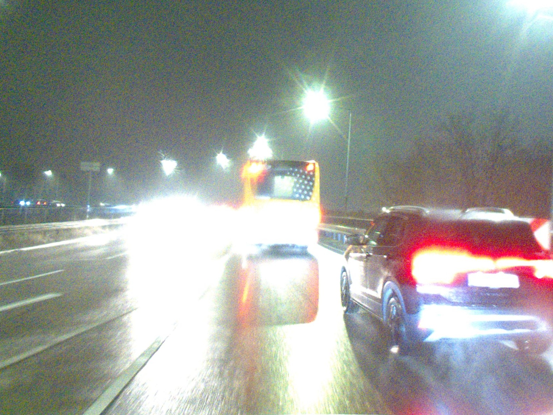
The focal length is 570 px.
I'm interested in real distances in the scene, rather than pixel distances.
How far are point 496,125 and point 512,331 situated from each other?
37363 mm

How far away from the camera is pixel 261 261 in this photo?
18297mm

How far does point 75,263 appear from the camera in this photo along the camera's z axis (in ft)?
50.6

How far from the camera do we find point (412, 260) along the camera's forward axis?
546cm

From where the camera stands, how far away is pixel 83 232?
88.7ft

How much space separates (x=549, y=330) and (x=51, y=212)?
100ft

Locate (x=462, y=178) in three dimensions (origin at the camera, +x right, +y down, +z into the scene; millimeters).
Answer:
(12028, -1808, 36193)

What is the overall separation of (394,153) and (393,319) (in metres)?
32.4

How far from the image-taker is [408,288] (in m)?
5.29

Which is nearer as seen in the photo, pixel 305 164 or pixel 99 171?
pixel 305 164

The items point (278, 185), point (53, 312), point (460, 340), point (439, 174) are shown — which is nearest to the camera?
point (460, 340)

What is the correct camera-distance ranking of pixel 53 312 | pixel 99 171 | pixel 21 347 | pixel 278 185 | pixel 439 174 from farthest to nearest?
pixel 439 174 > pixel 99 171 > pixel 278 185 > pixel 53 312 > pixel 21 347

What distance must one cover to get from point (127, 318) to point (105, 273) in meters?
5.51

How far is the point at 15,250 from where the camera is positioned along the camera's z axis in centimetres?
1953

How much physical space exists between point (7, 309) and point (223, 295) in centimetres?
346

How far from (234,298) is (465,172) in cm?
2875

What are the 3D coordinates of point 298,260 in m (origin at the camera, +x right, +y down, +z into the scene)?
(0.70, 1.58, 17.85)

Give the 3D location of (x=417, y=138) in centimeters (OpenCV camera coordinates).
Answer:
(966, -452, 3864)

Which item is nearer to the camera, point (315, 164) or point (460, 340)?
point (460, 340)

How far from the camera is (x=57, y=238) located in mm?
24161

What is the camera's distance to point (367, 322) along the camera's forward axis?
7.83 m

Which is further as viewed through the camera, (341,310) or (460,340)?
(341,310)

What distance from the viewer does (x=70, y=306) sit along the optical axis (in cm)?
917
